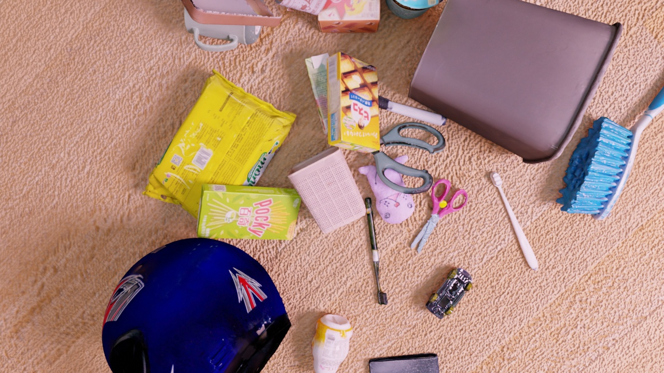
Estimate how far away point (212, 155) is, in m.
0.739
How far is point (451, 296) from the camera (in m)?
0.775
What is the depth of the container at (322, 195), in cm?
75.7
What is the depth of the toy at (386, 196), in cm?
77.9
